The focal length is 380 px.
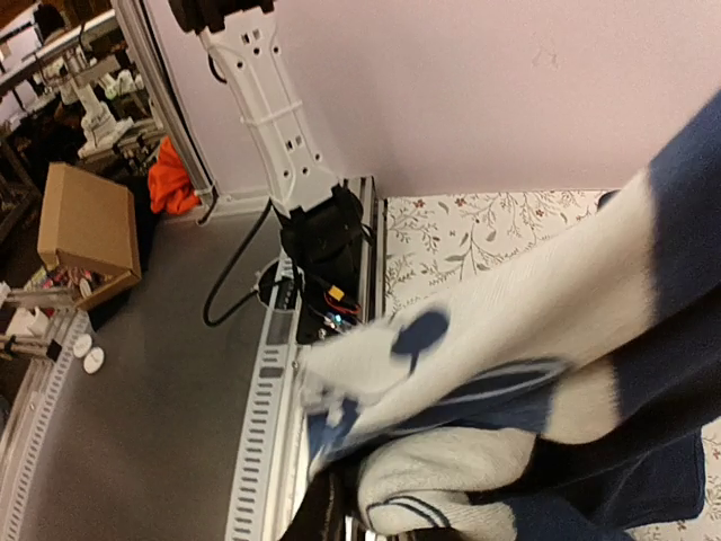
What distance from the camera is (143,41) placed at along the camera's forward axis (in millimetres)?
422

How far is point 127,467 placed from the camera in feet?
1.175

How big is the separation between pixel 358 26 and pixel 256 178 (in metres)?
0.309

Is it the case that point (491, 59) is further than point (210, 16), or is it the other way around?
point (491, 59)

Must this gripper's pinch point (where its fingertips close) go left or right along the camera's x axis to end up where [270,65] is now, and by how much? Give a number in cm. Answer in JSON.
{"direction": "left", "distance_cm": 7.9}

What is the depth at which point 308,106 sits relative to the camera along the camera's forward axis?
53.8 cm

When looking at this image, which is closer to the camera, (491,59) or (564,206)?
(491,59)

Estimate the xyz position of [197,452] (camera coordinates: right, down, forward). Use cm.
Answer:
(-18.4, 20.4, 36.7)

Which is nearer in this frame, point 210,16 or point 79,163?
point 210,16

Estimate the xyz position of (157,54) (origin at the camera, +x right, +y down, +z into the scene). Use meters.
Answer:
(-0.303, -0.315, 0.450)

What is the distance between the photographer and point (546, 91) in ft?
1.598

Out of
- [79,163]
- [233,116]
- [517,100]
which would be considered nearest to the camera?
[517,100]

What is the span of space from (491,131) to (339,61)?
0.252 metres

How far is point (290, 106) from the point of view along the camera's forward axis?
1.033ft

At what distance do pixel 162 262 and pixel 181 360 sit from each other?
207mm

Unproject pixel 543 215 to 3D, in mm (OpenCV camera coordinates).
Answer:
(269, -79, 526)

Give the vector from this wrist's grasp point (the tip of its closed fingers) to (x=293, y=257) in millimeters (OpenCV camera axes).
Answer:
(-78, -65, 327)

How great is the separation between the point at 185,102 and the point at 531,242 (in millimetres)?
559

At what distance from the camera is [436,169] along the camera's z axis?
60.7cm

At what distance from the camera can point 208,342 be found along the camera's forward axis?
1.518ft

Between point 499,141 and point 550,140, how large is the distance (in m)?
0.088

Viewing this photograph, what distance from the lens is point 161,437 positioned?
0.381m

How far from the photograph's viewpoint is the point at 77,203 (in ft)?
1.574

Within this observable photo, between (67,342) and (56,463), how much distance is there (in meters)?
0.212

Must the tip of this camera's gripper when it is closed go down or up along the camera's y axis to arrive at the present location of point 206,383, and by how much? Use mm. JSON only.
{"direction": "down", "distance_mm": 87}

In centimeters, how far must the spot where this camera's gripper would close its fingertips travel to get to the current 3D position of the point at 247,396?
35.3

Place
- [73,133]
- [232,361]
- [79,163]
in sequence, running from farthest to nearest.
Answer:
[73,133], [79,163], [232,361]
